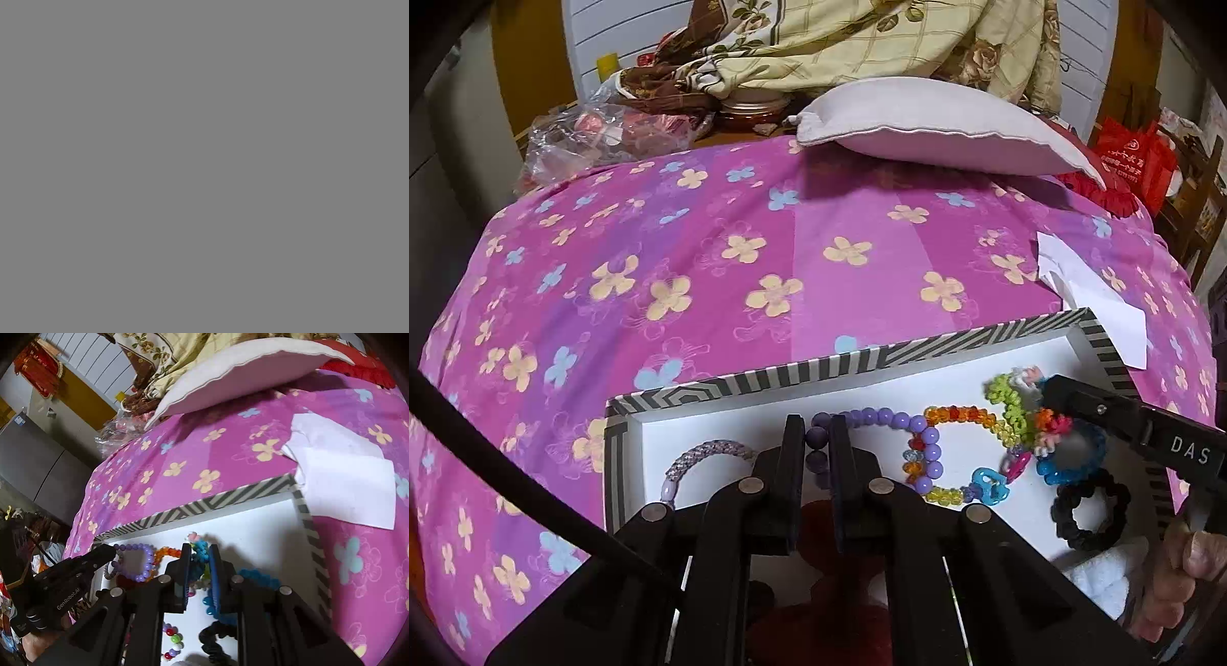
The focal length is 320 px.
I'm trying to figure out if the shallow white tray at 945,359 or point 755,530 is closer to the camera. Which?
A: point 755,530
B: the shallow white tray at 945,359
A
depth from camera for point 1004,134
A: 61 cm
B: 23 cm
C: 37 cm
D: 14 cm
B
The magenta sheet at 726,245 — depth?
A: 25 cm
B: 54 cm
A
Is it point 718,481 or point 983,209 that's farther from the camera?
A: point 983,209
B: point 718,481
A
